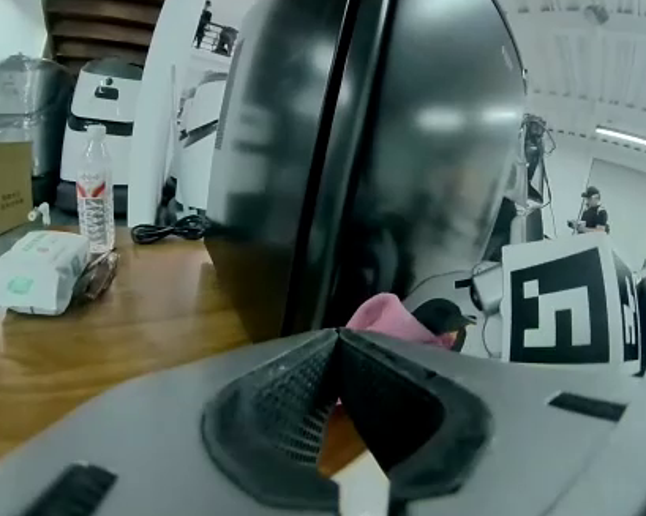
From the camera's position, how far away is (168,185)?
133.6 cm

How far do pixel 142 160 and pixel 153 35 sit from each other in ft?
1.95

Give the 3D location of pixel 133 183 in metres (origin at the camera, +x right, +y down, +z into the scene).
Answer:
(-0.917, -0.318, 0.943)

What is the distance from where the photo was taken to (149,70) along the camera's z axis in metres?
0.73

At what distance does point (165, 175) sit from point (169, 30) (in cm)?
85.5

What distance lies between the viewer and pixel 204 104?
1.17 metres

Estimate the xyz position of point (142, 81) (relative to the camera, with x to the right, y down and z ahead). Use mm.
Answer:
(-829, -747, 740)

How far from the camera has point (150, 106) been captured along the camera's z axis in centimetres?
83.7

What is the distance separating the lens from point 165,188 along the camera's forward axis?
52.96 inches

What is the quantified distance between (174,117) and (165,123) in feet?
0.48

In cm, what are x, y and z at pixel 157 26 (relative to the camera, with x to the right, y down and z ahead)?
(-77.9, -99.4, 63.5)

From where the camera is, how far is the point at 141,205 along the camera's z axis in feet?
3.40

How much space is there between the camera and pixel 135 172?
931 mm

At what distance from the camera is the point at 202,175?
52.11 inches

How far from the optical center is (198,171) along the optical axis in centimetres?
131.1

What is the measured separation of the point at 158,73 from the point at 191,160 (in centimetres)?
56.7

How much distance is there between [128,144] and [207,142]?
712 millimetres
